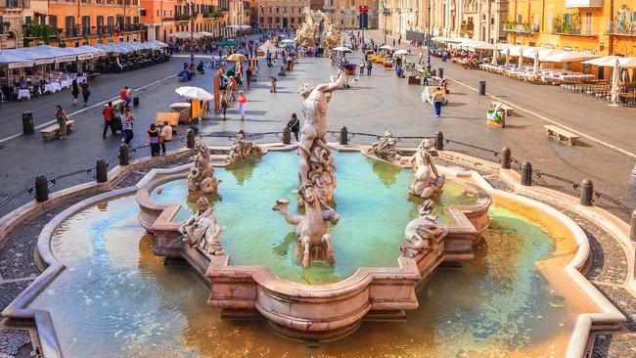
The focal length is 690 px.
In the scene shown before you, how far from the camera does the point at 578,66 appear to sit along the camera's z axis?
48469 mm

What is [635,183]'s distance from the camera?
16.7 m

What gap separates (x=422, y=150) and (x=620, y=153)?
10.5 meters

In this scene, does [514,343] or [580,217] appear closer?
[514,343]

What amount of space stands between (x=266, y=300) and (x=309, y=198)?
1979 millimetres

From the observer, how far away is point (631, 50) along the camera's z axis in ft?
135

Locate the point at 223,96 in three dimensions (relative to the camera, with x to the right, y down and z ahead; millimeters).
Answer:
(-3970, -3476, 29156)

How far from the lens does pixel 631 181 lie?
17.0 m

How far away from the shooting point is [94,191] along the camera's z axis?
55.0ft

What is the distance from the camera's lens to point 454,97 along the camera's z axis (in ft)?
122

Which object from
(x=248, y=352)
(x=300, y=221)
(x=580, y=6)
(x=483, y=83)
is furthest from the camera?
(x=580, y=6)

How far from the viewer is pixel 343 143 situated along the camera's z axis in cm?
2222

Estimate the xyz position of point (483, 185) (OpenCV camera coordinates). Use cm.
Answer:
(407, 16, 1700)

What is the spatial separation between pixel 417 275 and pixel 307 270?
1.75 metres

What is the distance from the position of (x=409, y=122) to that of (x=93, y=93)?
18816 millimetres

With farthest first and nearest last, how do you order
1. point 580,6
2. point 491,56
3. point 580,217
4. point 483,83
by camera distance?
point 491,56
point 580,6
point 483,83
point 580,217

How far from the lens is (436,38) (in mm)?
73250

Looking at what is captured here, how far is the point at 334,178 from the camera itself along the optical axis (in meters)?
15.0

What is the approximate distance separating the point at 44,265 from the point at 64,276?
73 cm

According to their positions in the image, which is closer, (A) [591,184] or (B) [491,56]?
(A) [591,184]

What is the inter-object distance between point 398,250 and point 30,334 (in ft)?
19.4

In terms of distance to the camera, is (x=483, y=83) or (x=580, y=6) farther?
(x=580, y=6)

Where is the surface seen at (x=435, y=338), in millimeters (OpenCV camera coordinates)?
(1662, 2255, 9773)
